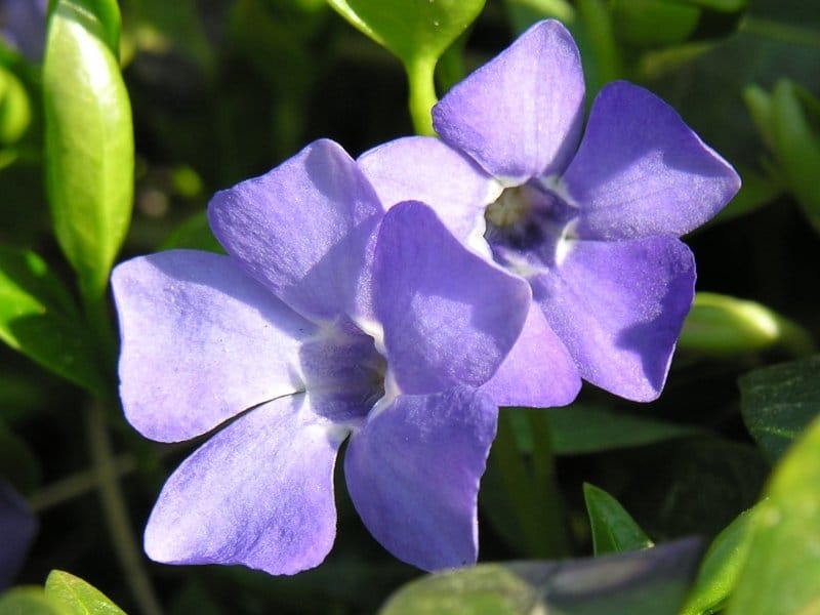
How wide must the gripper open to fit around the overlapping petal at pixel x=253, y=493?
11 millimeters
